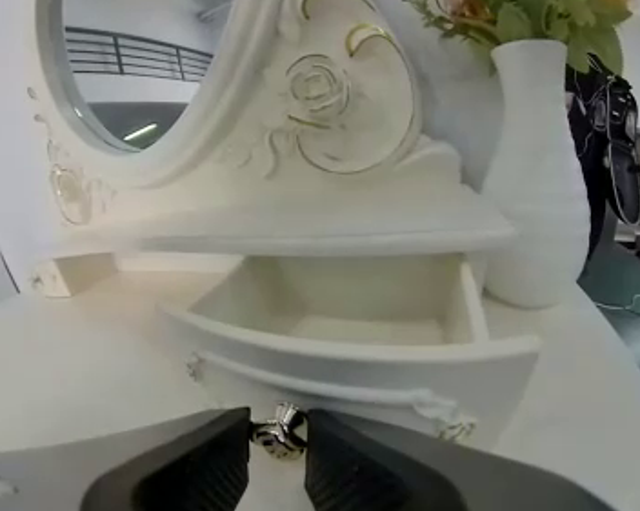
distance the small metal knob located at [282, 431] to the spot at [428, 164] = 26 cm
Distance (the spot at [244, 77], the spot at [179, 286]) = 27 cm
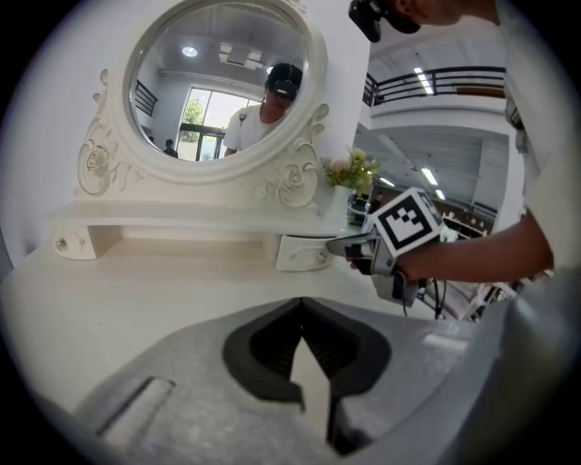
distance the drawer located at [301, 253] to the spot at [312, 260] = 4 cm
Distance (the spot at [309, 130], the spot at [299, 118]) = 5 cm
